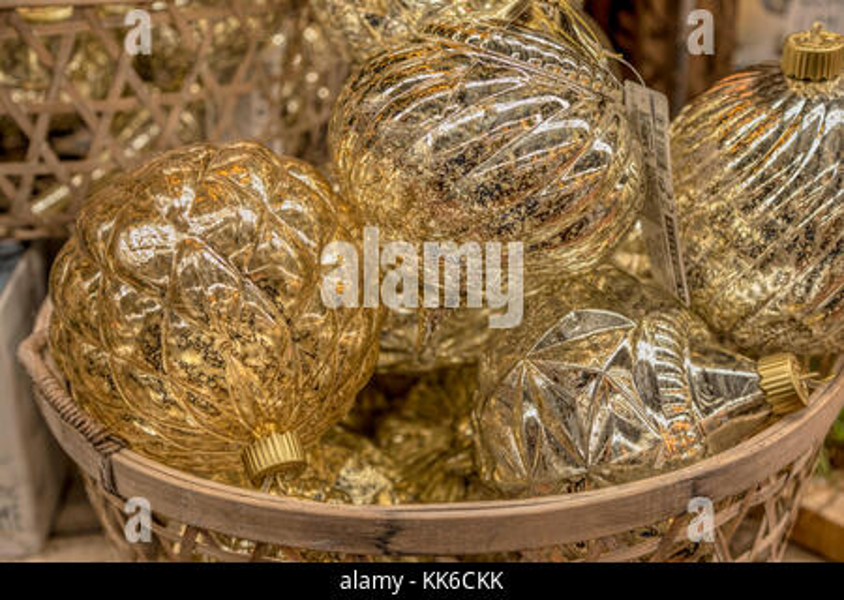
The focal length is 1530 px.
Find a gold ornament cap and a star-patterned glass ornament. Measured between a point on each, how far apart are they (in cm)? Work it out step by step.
Gold ornament cap: at (274, 456), depth ≈ 54.8 cm
Star-patterned glass ornament: at (614, 390), depth ≈ 55.6 cm
Offset across the image ≈ 12.5 cm
Depth offset = 55.6 - 54.8 = 0.8 cm
Distance = √(offset across the image² + depth offset²) = √(12.5² + 0.8²) = 12.5 cm
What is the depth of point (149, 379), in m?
0.552
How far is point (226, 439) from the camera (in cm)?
56.5
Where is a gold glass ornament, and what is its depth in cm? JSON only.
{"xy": [212, 310], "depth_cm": 54.8}
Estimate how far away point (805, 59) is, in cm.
57.2
